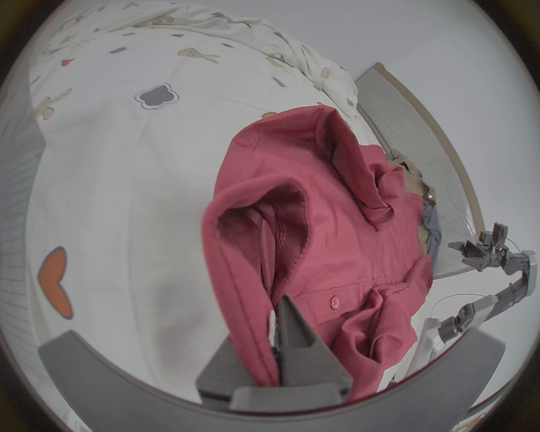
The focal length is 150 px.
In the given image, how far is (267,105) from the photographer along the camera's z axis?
0.178 meters

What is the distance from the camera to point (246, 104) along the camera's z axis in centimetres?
14.8

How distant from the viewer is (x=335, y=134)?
0.144 m

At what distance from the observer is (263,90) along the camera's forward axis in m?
0.188

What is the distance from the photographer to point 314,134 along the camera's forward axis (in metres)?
0.152

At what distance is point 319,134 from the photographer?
0.492ft
